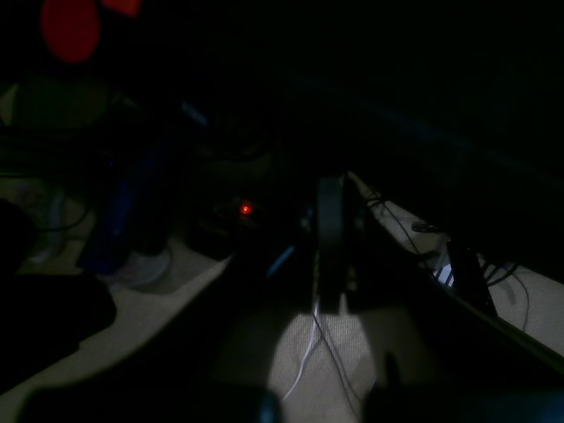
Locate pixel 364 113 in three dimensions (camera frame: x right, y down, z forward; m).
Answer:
(0.030, -0.036, 0.114)

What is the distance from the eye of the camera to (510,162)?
0.348 feet

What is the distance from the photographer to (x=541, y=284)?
2.444 ft

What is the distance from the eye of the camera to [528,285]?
751mm

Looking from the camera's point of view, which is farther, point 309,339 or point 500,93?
point 309,339

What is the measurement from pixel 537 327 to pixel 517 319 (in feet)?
0.19

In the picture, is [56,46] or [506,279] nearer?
[56,46]

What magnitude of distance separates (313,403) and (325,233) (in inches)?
34.23

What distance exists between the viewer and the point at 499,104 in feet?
0.35

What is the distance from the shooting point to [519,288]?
0.76 metres

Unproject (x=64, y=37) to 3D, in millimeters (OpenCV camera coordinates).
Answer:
(-58, -48, 95)

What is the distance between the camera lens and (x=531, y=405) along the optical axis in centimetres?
3.4

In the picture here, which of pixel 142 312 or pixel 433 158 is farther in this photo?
pixel 142 312

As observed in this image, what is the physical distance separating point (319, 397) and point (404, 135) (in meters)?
0.86

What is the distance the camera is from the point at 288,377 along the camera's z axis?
2.690 feet

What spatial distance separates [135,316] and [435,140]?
87.8 centimetres

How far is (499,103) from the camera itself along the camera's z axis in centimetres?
10.6

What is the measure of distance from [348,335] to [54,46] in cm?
82.0

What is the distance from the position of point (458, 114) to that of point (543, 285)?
917 millimetres

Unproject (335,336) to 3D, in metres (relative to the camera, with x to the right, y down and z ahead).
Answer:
(0.139, 0.318, 0.799)

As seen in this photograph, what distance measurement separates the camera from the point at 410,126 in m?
0.11
